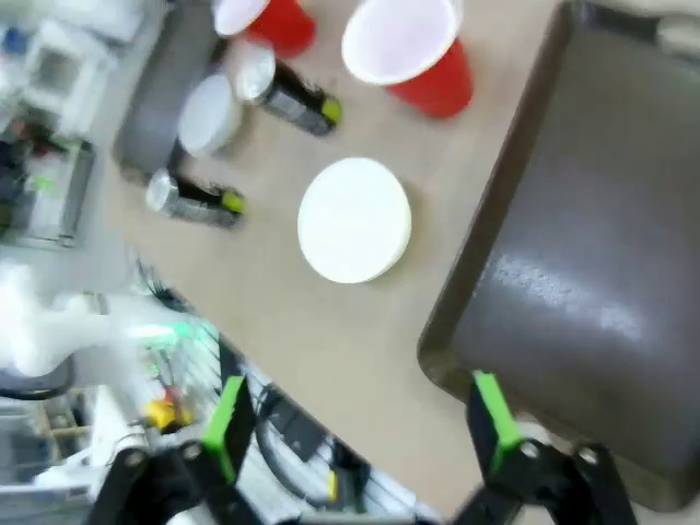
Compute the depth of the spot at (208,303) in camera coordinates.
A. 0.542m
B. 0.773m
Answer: A. 0.542m
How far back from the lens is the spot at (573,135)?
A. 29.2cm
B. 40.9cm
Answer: A. 29.2cm
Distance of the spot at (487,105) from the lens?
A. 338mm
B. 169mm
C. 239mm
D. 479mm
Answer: A. 338mm
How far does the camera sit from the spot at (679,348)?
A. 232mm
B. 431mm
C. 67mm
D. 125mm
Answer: A. 232mm
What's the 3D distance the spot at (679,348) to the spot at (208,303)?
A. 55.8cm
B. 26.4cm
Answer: A. 55.8cm
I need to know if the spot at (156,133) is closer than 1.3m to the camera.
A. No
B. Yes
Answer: B. Yes
